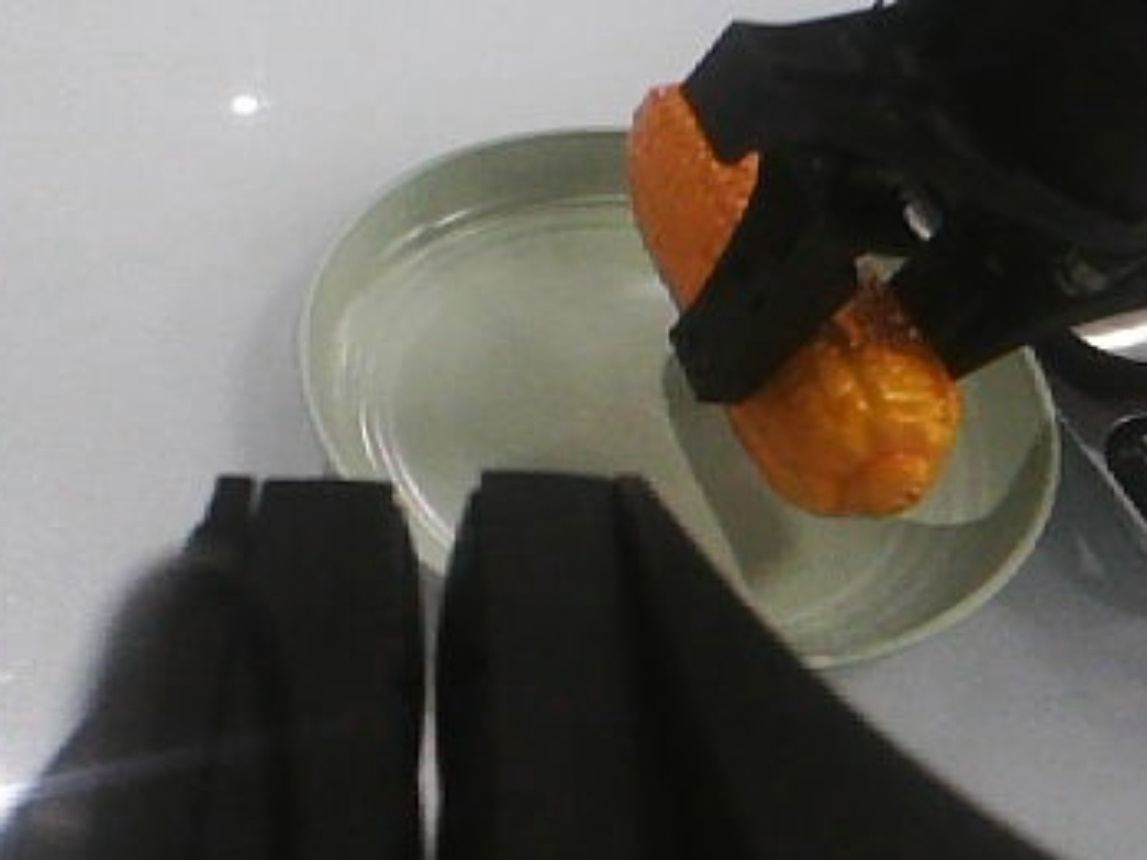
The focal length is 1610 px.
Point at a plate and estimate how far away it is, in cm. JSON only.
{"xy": [489, 314], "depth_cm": 46.0}
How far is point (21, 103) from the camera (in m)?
0.533
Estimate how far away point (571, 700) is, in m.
0.091
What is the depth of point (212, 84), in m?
0.550
